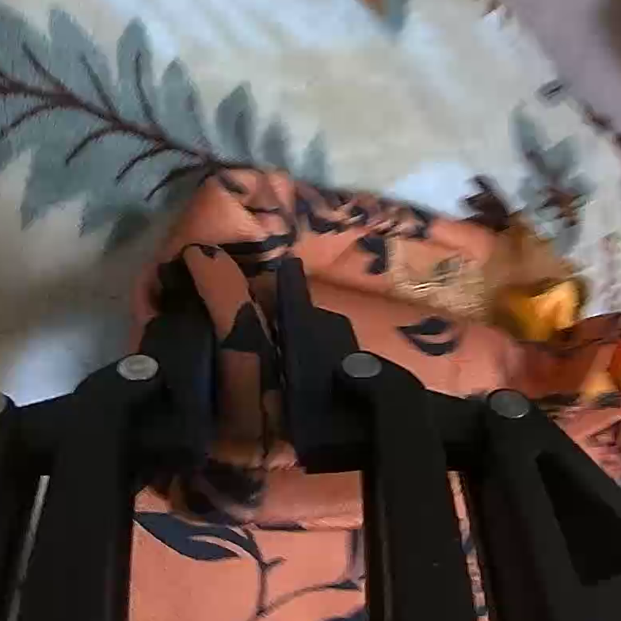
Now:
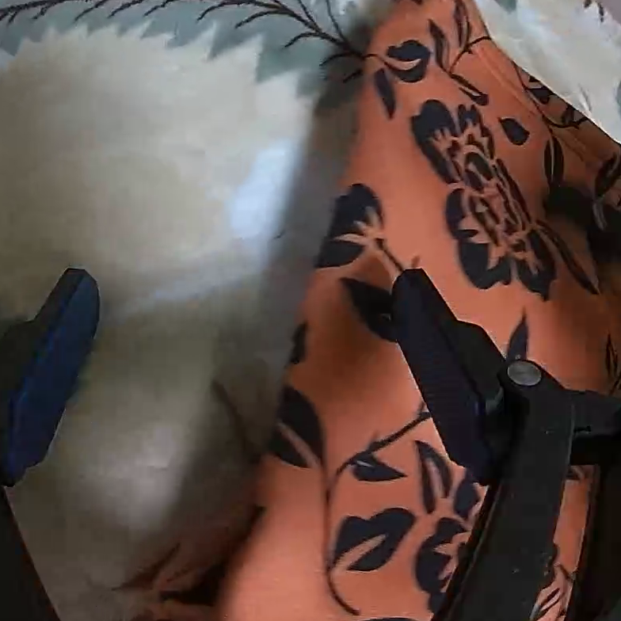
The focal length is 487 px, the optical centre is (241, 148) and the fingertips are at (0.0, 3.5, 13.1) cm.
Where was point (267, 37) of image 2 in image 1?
[39, 152]
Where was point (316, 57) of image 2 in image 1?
[111, 167]
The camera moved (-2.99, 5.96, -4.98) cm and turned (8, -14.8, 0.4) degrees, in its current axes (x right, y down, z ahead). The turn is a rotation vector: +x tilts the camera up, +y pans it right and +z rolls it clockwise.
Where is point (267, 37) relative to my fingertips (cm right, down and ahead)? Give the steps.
Same point in image 1: (39, 152)
Lens distortion: large, but it has little effect on this depth
With the camera's turn undone = (39, 152) rotated by (-8, 14.8, -0.4) degrees = (174, 219)
Shift in y = 219 - 37 = 182 px
Pixels from centre = 219 - 148 = 71 px
Depth = (focal length * move down - pixels from centre * move ahead) / shift = (487 * 5.96 - 71 * (-4.98)) / 182 = (2902.52 - (-353.58)) / 182 = 3256.1 / 182 = 17.9 cm
Right of the camera = (x - centre x) * depth / focal length = (267 - 241) * 17.9 / 487 = 1.0 cm
Down from the camera = (y - centre y) * depth / focal length = (37 - 148) * 17.9 / 487 = -4.1 cm
From the fingertips = (right, down, depth) - fingertips = (1.0, -4.1, 17.9) - (0.0, 3.5, 13.1) = (1.0, -7.6, 4.8) cm
Would closing now pinch that exact spot? no
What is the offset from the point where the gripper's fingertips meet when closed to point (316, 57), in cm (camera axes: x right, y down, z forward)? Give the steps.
Same point in image 1: (111, 167)
Lens distortion: small
With the camera's turn undone = (111, 167) rotated by (-8, 14.8, -0.4) degrees = (239, 235)
Shift in y = 235 - 57 = 178 px
Pixels from centre = 235 - 148 = 87 px
Depth = (focal length * move down - pixels from centre * move ahead) / shift = (487 * 5.96 - 87 * (-4.98)) / 178 = (2902.52 - (-433.26)) / 178 = 3335.78 / 178 = 18.7 cm
Right of the camera = (x - centre x) * depth / focal length = (316 - 241) * 18.7 / 487 = 2.9 cm
Down from the camera = (y - centre y) * depth / focal length = (57 - 148) * 18.7 / 487 = -3.5 cm
From the fingertips = (right, down, depth) - fingertips = (2.9, -3.5, 18.7) - (0.0, 3.5, 13.1) = (2.9, -7.0, 5.6) cm
Would closing now pinch that exact spot? no
